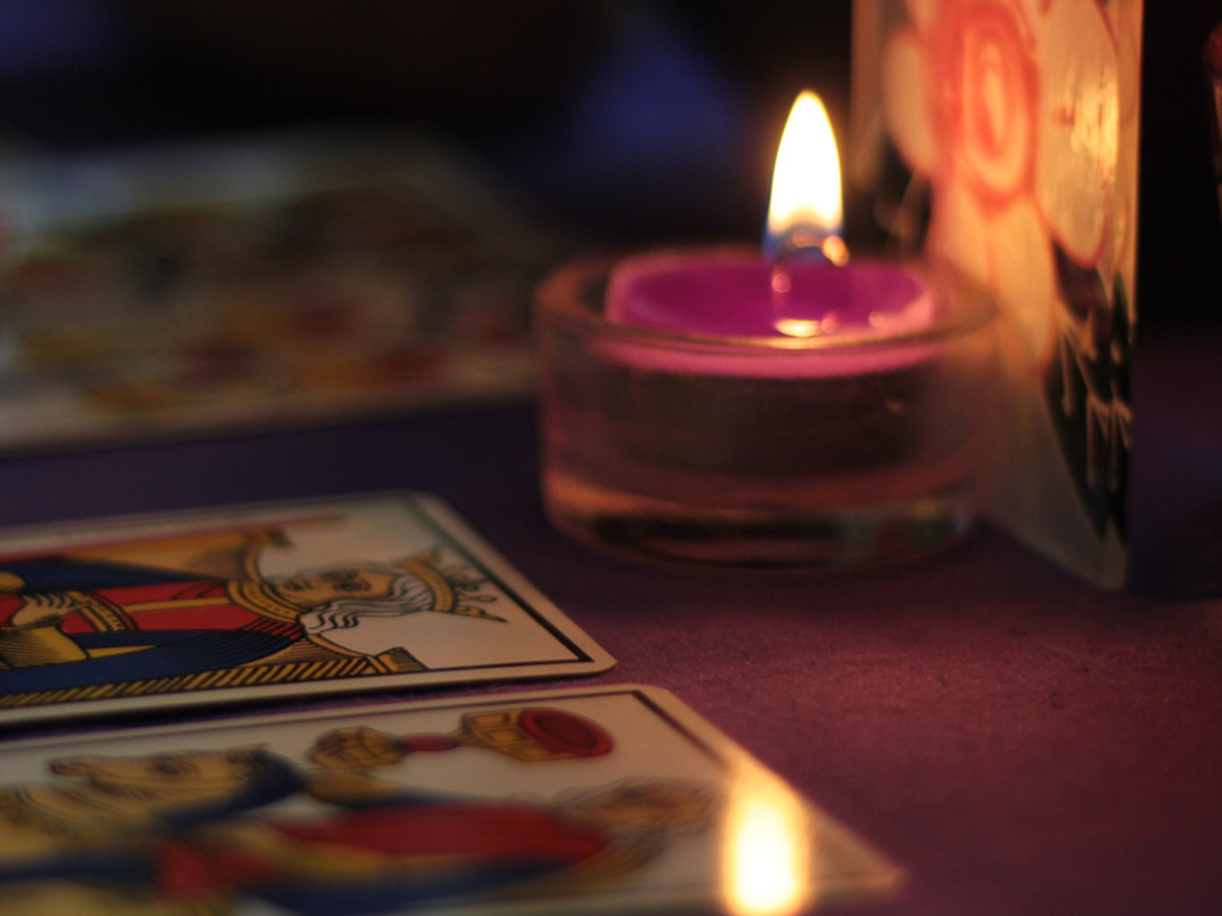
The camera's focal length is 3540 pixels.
Q1. Wider than 100mm? I mean the pink tealight candle. (yes/no)
A1. No

Q2. what is distance between the pink tealight candle at [764, 392] and the tarot card at [128, 852]
Use mm. Roughly is fine. Reply in plain English.
A2. I'd say 90mm.

